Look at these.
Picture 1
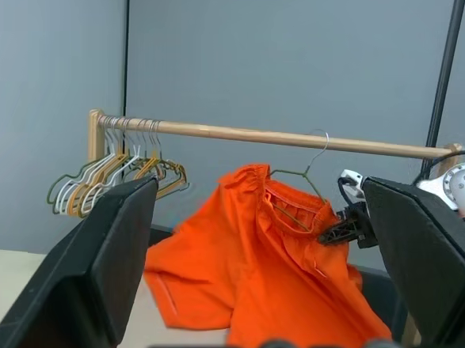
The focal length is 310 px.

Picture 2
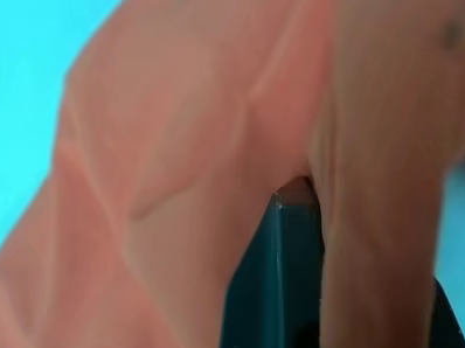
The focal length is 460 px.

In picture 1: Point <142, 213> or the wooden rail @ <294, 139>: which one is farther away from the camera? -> The wooden rail @ <294, 139>, it's more distant.
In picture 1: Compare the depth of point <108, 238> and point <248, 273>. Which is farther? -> Point <248, 273>, it's more distant.
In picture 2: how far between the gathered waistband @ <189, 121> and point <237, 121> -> Around 1.5 cm, point to point.
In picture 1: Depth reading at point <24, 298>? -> Roughly 6.0 cm from the viewpoint.
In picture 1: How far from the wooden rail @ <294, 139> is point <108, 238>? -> I'd say 53.7 cm.
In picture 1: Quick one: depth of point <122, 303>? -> The camera is 7.6 cm from point <122, 303>.
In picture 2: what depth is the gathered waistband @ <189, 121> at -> Maybe 11.6 cm.
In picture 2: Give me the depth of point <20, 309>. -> Roughly 14.6 cm.
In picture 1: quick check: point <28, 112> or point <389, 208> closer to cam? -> Point <389, 208> is closer to the camera.
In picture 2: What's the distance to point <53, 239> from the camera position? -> Depth: 14.1 cm.
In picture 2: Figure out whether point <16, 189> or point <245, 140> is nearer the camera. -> The nearer one is point <245, 140>.
